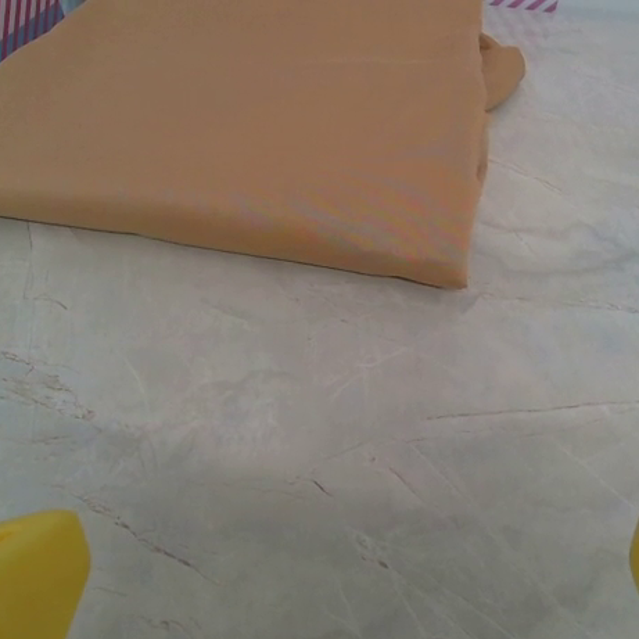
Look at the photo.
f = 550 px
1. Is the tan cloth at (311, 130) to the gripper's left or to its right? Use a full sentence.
Measured against the claw, the tan cloth at (311, 130) lies left.
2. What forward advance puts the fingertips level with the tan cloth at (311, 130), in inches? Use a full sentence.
Depth-wise, along the approach, the tan cloth at (311, 130) lies in front of the fingers by 6.9 inches.
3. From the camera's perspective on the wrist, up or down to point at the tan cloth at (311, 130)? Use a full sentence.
In this camera frame, the fingers aim at the tan cloth at (311, 130) once they move up.
